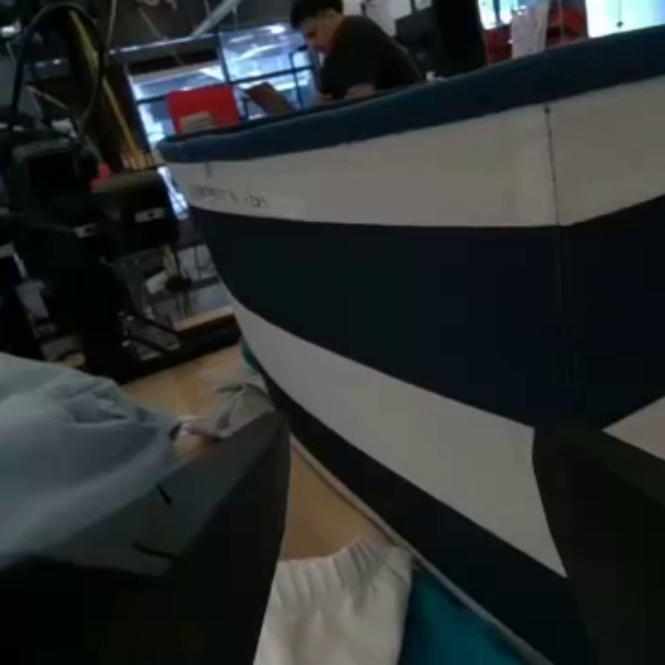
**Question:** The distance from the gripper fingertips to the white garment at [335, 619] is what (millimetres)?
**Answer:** Approximately 202 mm.

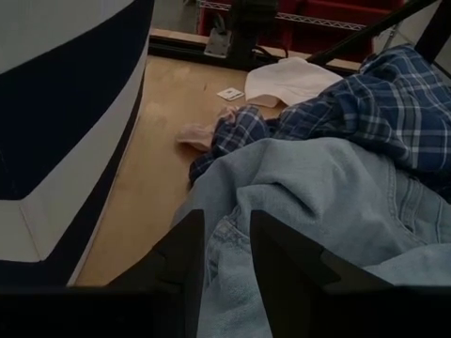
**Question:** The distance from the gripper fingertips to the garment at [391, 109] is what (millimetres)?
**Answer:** Approximately 296 mm.

